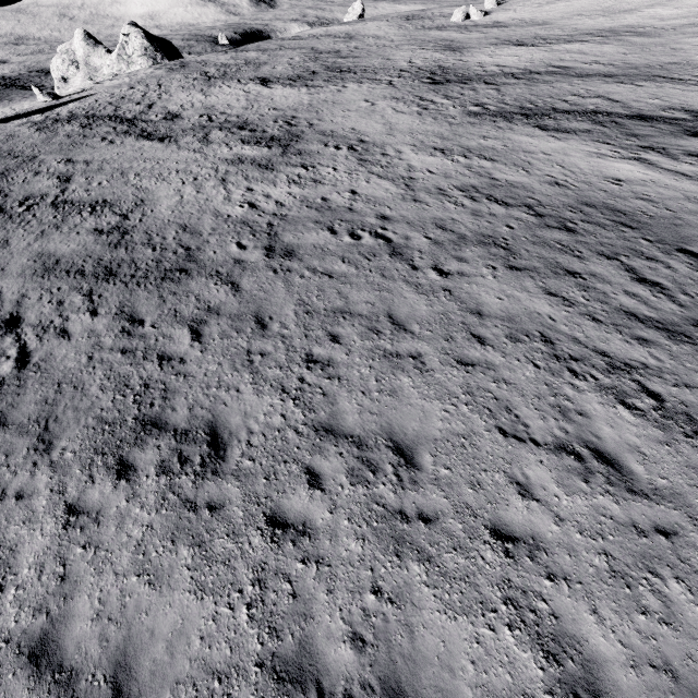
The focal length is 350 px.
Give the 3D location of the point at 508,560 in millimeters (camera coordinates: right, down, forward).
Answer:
(2731, 3607, 5965)

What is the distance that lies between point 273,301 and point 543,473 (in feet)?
28.5

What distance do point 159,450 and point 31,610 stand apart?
3055mm

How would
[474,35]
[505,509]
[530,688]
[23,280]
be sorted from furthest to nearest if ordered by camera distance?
[474,35] → [23,280] → [505,509] → [530,688]

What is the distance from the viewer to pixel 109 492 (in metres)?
7.16

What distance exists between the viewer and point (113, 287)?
12383 mm

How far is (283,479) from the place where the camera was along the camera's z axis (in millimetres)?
7164

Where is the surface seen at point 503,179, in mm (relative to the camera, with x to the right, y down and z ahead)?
(7614, -8367, 17219)

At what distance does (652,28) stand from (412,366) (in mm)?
67576

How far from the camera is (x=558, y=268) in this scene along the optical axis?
38.6 feet

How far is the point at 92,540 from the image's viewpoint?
21.4 ft

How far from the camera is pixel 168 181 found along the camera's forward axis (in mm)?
19406

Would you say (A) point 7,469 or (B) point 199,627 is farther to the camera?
(A) point 7,469

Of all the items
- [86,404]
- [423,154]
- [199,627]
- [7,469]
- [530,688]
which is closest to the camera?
[530,688]

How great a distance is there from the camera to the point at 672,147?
19.0 m

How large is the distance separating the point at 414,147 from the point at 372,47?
166ft

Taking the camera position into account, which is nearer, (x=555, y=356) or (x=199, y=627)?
(x=199, y=627)

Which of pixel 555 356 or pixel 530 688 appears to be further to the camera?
pixel 555 356

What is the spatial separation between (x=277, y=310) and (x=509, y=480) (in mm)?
7809

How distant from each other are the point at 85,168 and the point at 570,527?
96.0ft

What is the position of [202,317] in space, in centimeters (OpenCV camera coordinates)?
(-460, -97, 1094)

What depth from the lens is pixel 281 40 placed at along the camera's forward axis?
225 feet

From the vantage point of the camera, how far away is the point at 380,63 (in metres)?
45.0
